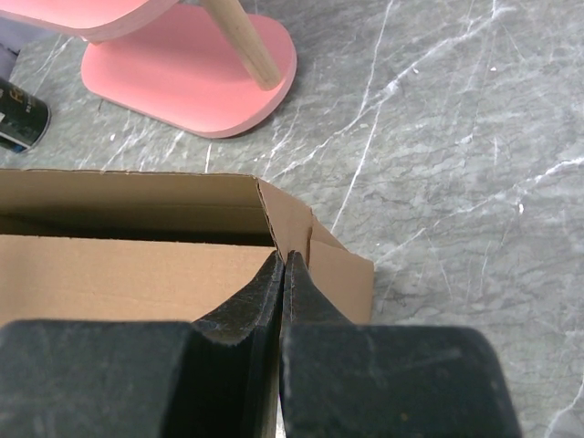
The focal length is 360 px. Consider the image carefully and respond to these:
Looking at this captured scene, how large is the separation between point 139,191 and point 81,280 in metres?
0.078

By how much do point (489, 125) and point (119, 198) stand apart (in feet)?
1.096

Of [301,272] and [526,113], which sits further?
[526,113]

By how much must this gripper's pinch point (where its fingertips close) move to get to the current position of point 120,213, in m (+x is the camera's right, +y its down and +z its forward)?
(-0.106, -0.021, 0.074)

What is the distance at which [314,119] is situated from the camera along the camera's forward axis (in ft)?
1.385

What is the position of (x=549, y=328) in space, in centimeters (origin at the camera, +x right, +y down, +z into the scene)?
(19.9, 8.8, 28.1)

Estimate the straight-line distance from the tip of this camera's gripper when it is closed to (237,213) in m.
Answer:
0.052

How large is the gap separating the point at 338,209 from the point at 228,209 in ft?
0.677

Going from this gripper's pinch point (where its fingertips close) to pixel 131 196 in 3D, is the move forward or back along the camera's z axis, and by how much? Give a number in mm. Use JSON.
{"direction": "forward", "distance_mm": 39}

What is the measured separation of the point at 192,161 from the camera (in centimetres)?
46.6

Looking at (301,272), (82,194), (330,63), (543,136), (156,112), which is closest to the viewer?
(301,272)

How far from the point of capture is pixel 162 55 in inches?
20.20

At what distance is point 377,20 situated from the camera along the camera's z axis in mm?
438

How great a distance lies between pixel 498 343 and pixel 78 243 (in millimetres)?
318

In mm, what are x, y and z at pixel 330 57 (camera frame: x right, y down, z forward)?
(39, -200, 445)

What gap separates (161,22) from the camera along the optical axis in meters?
0.542

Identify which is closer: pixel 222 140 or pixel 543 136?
pixel 543 136

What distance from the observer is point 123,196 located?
190mm

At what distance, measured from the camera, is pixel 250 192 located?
0.153 m

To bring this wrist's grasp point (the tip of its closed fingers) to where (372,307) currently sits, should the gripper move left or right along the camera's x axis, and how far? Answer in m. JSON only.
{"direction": "right", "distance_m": 0.073}

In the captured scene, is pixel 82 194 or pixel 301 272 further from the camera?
pixel 82 194

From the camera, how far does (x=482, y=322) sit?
0.298m

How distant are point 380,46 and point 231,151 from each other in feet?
0.718

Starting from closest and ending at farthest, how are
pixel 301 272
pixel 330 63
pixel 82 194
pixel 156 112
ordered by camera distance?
1. pixel 301 272
2. pixel 82 194
3. pixel 330 63
4. pixel 156 112

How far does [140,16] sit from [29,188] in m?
0.166

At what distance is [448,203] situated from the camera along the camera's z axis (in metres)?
0.339

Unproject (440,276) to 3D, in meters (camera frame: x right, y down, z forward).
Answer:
(0.127, 0.053, 0.320)
